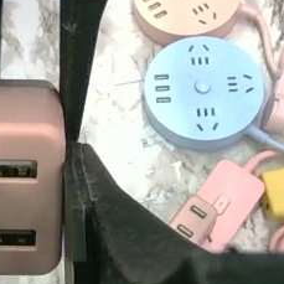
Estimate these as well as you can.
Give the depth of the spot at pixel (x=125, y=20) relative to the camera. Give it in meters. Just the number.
0.576
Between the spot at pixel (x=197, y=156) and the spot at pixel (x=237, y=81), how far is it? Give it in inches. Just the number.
3.1
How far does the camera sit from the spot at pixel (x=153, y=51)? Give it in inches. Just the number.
22.1
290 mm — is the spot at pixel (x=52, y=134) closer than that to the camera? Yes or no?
yes
